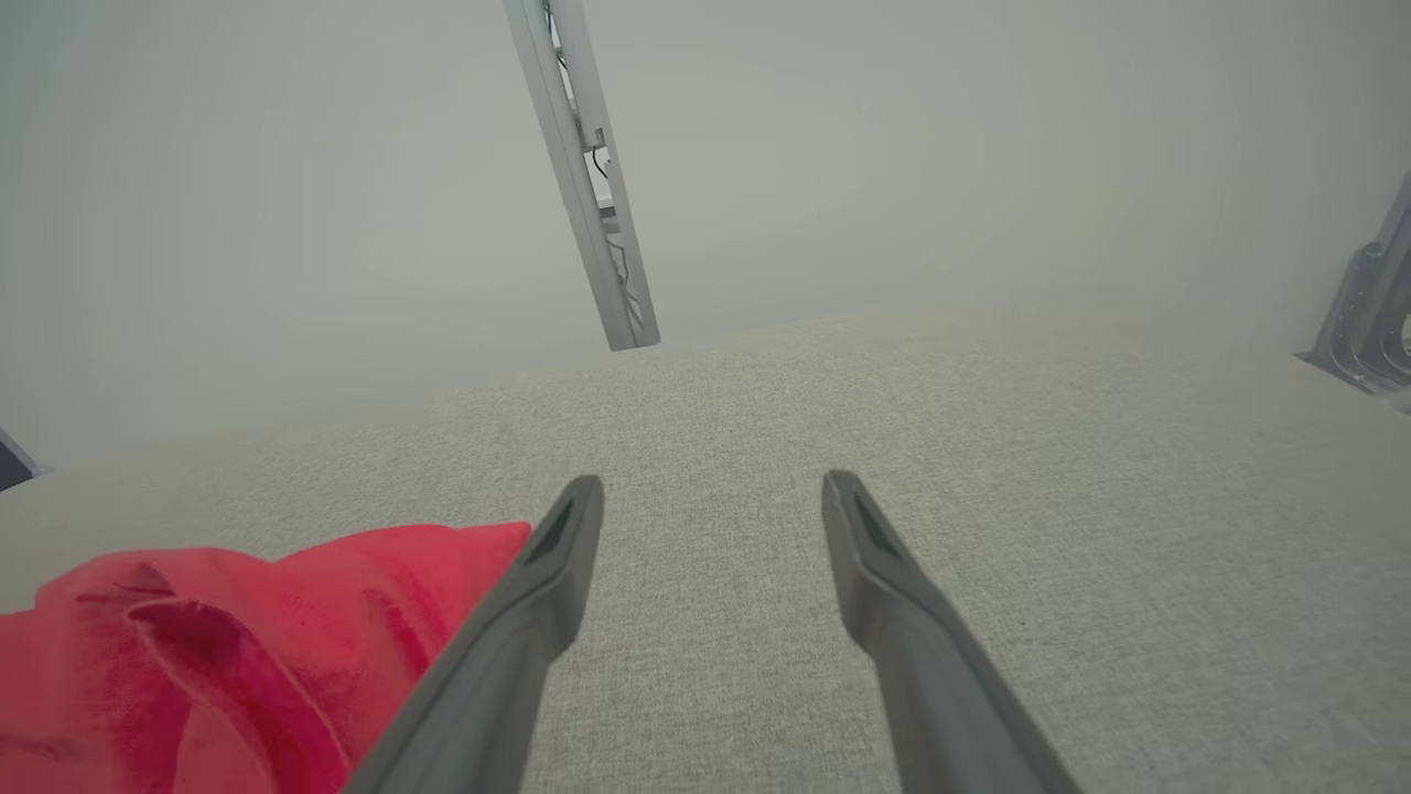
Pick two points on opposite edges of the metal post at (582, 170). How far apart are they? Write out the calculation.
Actual size ~ 7.2 cm
Edges: (557, 178), (617, 161)
Size in pixels = sqrt((617 - 557)**2 + (178 - 161)**2) = 62 px
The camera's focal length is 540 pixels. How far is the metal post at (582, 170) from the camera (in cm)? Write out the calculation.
Depth = focal length * actual size / size in pixels = 540 * 7.2 / 62 = 62.7 cm
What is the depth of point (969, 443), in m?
0.253
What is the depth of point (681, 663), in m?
0.182
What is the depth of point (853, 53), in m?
0.559
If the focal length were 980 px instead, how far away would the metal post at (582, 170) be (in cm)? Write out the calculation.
Depth = focal length * actual size / size in pixels = 980 * 7.2 / 62 = 113.8 cm
